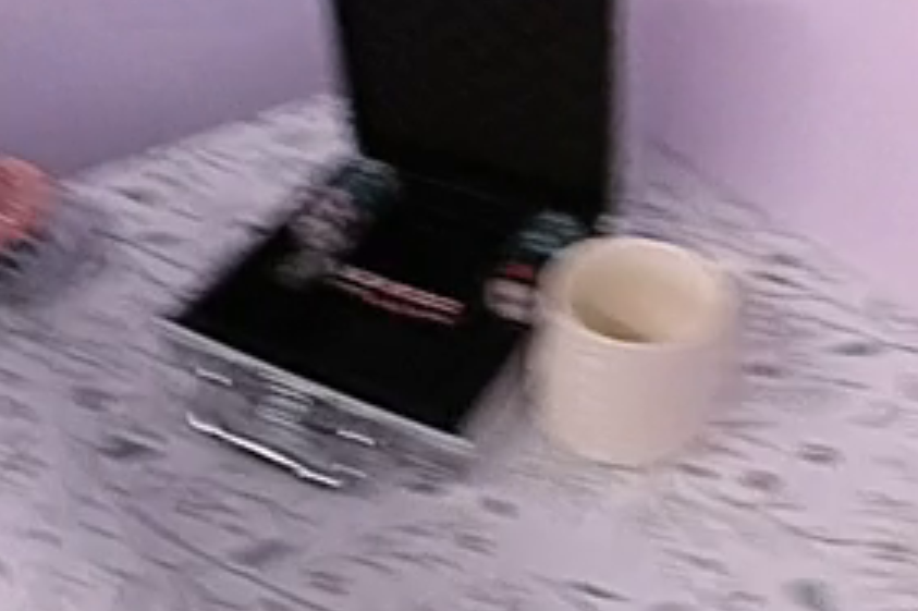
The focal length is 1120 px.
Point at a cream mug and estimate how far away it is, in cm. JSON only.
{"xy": [632, 347], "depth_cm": 53.1}
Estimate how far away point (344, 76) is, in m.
0.732
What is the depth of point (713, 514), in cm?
53.0
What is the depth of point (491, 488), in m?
0.552
